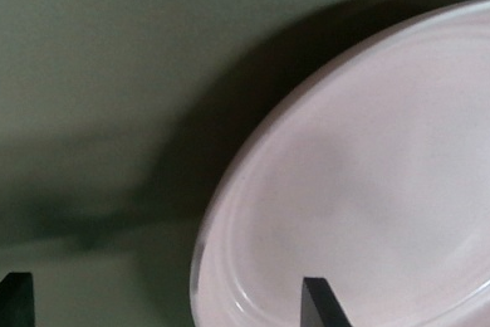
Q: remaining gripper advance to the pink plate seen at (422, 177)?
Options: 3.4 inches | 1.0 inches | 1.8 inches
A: 1.8 inches
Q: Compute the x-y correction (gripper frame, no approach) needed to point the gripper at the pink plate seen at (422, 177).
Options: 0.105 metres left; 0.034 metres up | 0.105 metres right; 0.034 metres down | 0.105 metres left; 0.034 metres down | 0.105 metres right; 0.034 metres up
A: 0.105 metres right; 0.034 metres up
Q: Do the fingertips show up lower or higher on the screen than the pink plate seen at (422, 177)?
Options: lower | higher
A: lower
